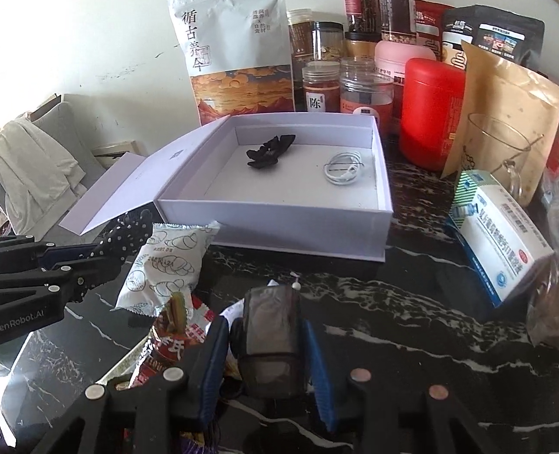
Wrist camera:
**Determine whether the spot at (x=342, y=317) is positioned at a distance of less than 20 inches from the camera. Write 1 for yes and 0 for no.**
1

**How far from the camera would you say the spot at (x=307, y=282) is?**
9.2 inches

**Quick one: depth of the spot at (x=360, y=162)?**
13.1 inches

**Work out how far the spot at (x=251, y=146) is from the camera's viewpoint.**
16.9 inches

